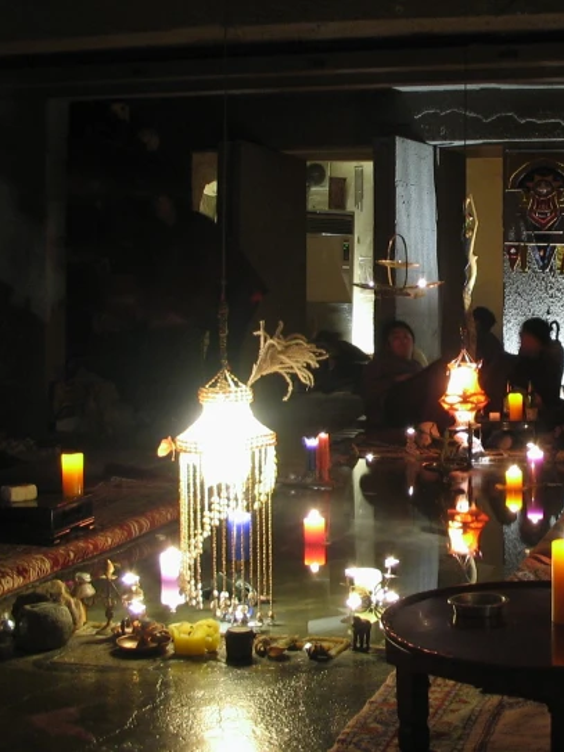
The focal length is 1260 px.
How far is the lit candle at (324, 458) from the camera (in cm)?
894.5
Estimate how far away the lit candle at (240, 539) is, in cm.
555.5
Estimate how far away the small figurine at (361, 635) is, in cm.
481.6
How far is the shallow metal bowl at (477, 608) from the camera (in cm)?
363.1
